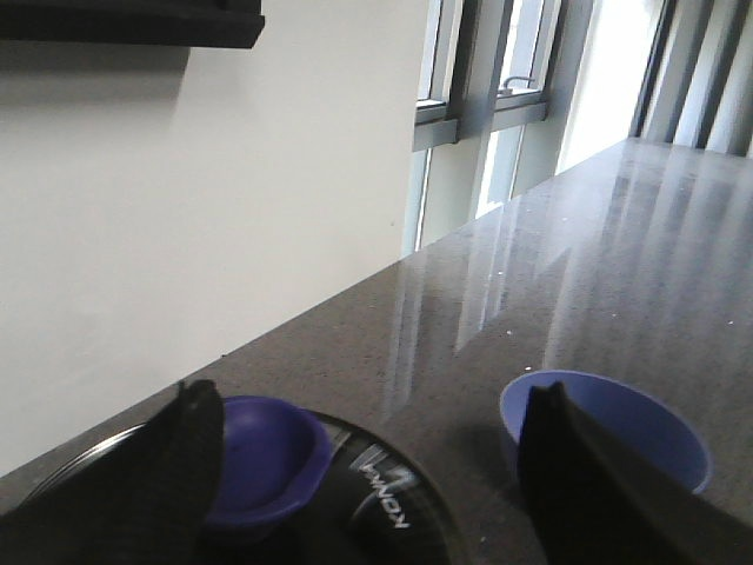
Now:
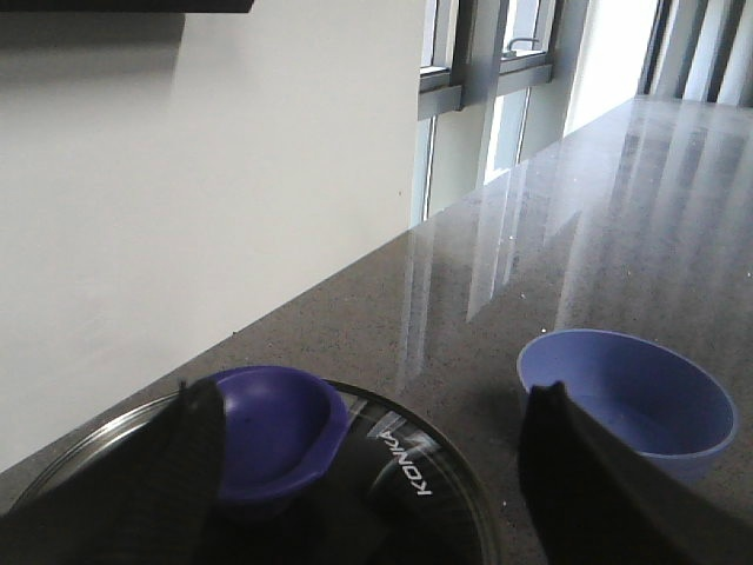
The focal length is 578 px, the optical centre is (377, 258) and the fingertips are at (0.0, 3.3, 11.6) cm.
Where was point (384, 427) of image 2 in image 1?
[366, 460]
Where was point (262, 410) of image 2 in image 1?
[249, 440]
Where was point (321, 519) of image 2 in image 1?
[301, 548]
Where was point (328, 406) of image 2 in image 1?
[313, 438]
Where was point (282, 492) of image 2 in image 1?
[267, 519]
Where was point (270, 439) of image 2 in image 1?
[253, 469]
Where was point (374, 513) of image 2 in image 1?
[354, 544]
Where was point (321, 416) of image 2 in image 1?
[306, 447]
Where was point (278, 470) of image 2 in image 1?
[262, 498]
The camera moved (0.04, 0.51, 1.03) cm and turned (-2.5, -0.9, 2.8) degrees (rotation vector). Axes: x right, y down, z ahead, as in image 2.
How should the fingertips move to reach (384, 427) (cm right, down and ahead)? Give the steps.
Same point in image 1: (366, 460)
Lens distortion: small
With the camera's turn undone = (366, 460) rotated by (2.5, 0.9, -2.8) degrees = (384, 432)
Parallax in y = 432 - 427 = 5 px, too small to triangulate
Depth by eye ≈ 25.0 cm
Right of the camera = (x - centre x) × depth / focal length = (384 - 377) × 25.0 / 578 = 0.3 cm
Down from the camera = (y - centre y) × depth / focal length = (427 - 258) × 25.0 / 578 = 7.3 cm
Offset = (right, down, depth) - fingertips = (0.3, 7.3, 25.0) - (0.0, 3.3, 11.6) = (0.3, 4.0, 13.4) cm
Is that point where the fingertips would close? no
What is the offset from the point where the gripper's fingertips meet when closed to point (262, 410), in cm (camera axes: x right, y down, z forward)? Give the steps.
Same point in image 1: (249, 440)
Lens distortion: small
With the camera's turn undone = (249, 440) rotated by (2.5, 0.9, -2.8) degrees = (268, 418)
Parallax in y = 418 - 410 = 8 px, too small to triangulate
Depth by eye ≈ 19.8 cm
Right of the camera = (x - centre x) × depth / focal length = (262 - 377) × 19.8 / 578 = -3.9 cm
Down from the camera = (y - centre y) × depth / focal length = (410 - 258) × 19.8 / 578 = 5.2 cm
Offset = (right, down, depth) - fingertips = (-3.9, 5.2, 19.8) - (0.0, 3.3, 11.6) = (-3.9, 1.9, 8.2) cm
Is that point where the fingertips would close? no
